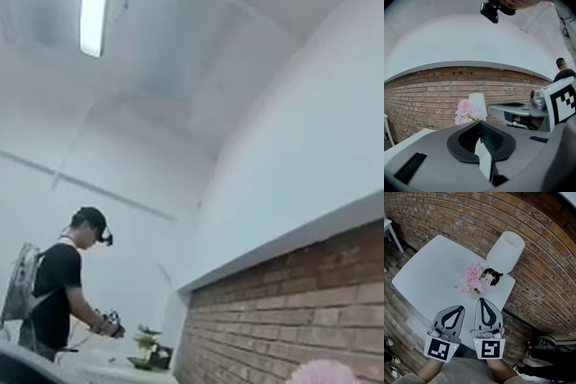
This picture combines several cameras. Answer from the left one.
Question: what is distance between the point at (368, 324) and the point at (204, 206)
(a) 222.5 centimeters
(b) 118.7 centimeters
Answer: (a)

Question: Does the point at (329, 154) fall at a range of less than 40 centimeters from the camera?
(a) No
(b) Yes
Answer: (a)

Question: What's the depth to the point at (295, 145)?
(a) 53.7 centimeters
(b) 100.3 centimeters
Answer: (b)

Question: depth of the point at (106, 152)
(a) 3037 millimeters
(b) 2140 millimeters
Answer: (a)

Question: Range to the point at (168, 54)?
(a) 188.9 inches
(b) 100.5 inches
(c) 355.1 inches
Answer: (b)

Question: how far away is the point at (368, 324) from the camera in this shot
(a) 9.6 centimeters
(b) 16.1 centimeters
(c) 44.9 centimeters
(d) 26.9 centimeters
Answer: (c)

